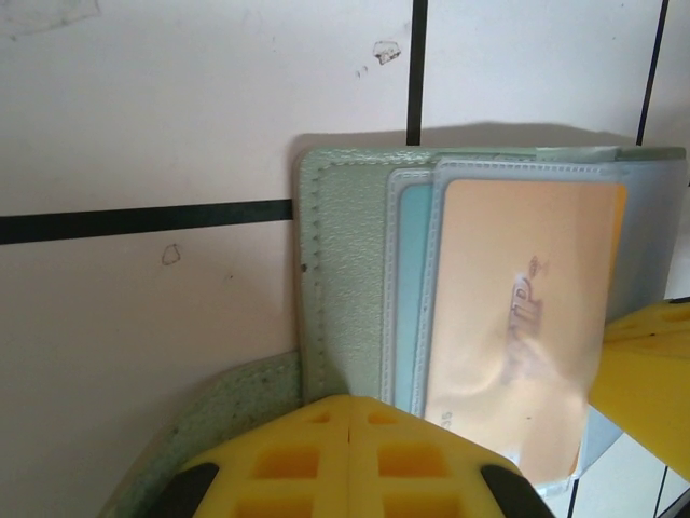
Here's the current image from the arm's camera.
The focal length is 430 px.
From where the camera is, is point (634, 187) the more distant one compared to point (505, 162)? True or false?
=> true
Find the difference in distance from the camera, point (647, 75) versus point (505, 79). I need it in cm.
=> 3.3 cm
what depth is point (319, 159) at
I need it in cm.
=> 7.9 cm
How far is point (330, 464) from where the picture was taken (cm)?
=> 6.5 cm
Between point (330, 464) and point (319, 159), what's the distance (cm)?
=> 5.2 cm
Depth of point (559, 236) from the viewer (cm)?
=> 10.7 cm
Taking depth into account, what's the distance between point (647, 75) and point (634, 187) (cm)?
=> 4.1 cm
